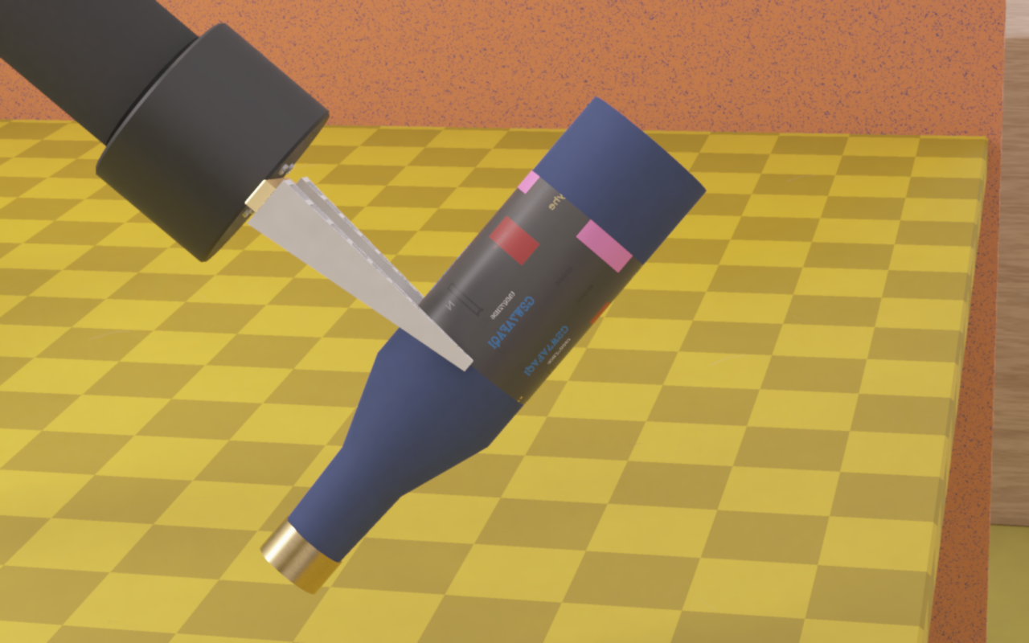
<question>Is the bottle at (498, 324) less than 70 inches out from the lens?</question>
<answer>Yes</answer>
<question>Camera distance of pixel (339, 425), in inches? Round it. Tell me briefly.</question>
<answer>Roughly 48 inches.</answer>
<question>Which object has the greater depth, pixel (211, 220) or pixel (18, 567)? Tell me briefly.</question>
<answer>Pixel (18, 567), by depth.</answer>
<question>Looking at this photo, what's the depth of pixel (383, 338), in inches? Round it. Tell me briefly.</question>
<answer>53 inches.</answer>
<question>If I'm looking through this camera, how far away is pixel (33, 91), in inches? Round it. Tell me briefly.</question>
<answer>It's roughly 75 inches from the lens.</answer>
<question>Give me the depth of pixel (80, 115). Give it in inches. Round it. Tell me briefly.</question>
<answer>Its depth is about 35 inches.</answer>
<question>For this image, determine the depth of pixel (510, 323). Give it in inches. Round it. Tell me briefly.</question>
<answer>Approximately 35 inches.</answer>
